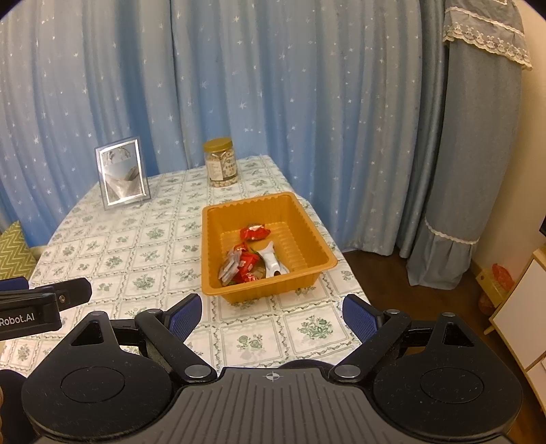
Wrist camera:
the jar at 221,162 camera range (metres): 0.750
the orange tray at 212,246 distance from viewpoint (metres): 0.484
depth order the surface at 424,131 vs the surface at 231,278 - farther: surface at 424,131
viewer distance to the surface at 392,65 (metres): 0.923
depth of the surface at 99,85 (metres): 0.707
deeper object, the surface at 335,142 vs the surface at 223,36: surface at 335,142
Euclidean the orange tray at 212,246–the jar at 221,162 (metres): 0.363
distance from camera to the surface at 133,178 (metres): 0.719
